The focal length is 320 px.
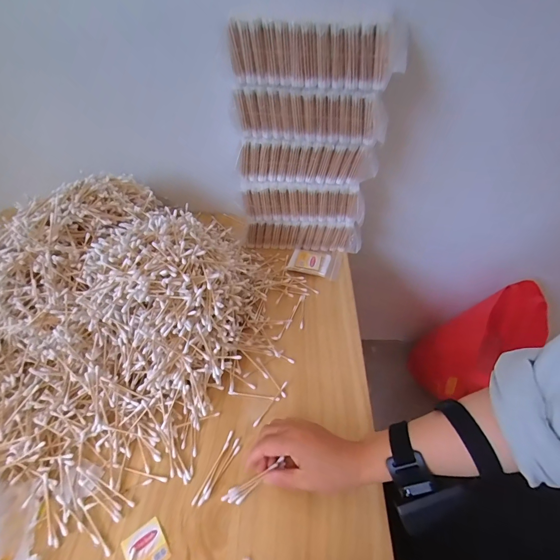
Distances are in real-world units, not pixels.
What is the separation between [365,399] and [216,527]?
0.239m

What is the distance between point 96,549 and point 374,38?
25.22 inches

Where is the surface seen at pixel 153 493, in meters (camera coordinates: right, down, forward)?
(-0.145, 0.245, 0.369)

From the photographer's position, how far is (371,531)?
34.7cm

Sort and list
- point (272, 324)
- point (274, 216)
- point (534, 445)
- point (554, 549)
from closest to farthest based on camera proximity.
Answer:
point (534, 445)
point (554, 549)
point (272, 324)
point (274, 216)

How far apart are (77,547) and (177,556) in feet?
0.352

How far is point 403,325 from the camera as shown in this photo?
103.0cm

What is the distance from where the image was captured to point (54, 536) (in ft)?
1.125

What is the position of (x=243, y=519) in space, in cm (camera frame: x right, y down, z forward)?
(-4.0, 26.2, 35.2)

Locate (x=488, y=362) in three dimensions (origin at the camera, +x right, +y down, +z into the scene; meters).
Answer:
(0.476, 0.187, 0.732)

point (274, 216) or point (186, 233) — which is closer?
point (186, 233)

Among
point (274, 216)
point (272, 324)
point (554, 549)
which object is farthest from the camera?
point (274, 216)

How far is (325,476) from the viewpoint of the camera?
1.121 ft

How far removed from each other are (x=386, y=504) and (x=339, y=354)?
19.9 centimetres

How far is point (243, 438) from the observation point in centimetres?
41.0

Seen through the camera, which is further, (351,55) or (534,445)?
(351,55)

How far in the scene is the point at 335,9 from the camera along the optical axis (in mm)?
430

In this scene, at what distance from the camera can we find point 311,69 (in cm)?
41.7

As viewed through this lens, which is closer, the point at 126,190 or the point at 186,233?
the point at 186,233

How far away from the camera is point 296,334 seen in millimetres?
520

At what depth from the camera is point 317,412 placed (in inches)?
17.08

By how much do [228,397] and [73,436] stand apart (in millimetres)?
198

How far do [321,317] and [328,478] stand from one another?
0.836ft
